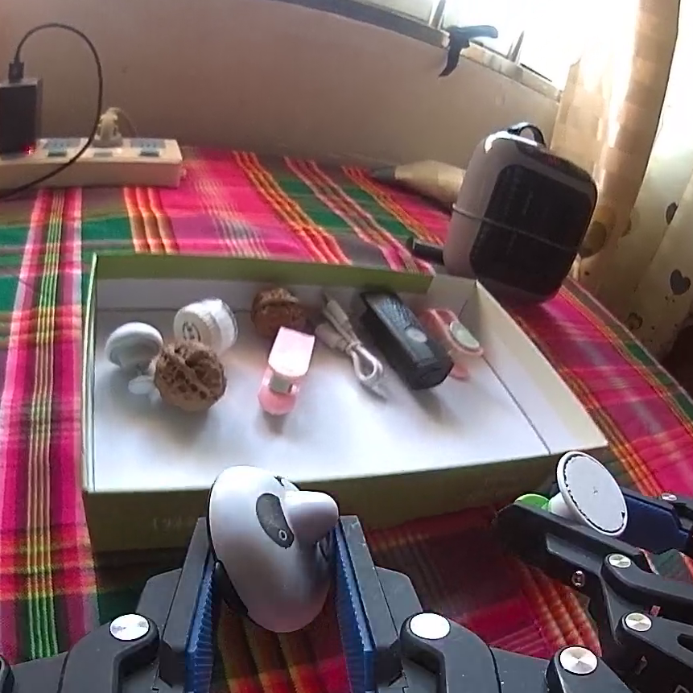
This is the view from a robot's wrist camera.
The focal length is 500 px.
For someone standing in front of the camera and facing it, is the shallow green-and-white box @ column 487, row 437 to their left or right?
left

If the white round lid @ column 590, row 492 were nudged slightly to the left from the camera's view, would the white round lid and the walnut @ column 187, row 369 end up closer together or further apart?
closer together

Moving straight at a fixed speed, which of the white round lid or the walnut would take the camera fewer seconds to touch?
the white round lid

To approach the white round lid from the side away from the walnut, do I come in from the left or right, in the camera view?
right

To slip past the shallow green-and-white box @ column 487, row 437 without contact, should the gripper travel along the left or right part of the frame?
left

With one ping from a sonar on the camera, would it pick up the echo off the white round lid before the one off the walnut?
yes

